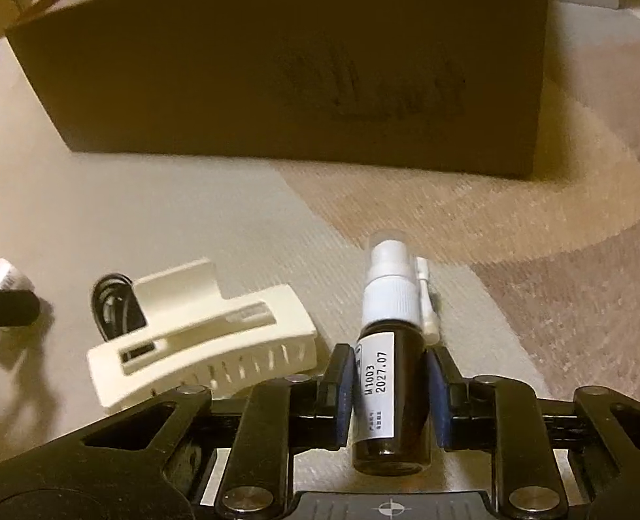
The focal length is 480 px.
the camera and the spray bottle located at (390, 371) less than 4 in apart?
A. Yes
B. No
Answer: B.
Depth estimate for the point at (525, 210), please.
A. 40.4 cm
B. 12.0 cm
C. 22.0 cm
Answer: C.
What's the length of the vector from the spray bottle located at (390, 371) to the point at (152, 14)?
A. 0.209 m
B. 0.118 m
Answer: A.
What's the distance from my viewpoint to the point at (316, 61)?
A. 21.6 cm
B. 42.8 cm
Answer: A.
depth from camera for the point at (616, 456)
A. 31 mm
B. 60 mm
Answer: B.
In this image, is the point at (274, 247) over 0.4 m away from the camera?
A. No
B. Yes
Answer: A.
